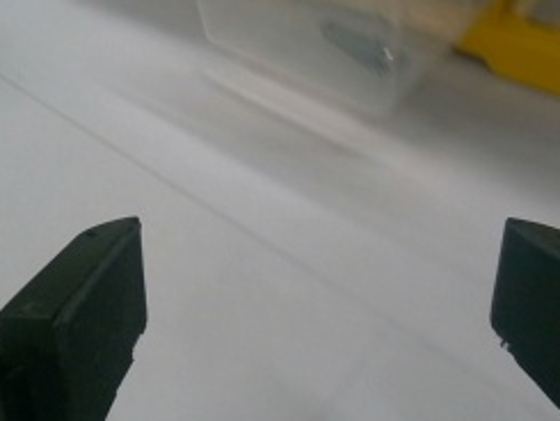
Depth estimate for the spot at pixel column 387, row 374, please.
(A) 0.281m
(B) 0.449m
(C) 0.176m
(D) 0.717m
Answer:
C
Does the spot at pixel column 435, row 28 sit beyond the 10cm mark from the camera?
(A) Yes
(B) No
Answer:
A
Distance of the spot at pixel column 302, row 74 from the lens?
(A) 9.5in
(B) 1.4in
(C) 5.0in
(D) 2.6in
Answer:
A
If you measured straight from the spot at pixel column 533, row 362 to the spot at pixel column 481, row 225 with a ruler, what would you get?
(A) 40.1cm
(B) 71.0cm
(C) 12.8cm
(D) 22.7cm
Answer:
C
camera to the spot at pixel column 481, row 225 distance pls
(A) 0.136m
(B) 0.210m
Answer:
B
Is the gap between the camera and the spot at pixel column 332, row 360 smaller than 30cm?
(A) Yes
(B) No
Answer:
A
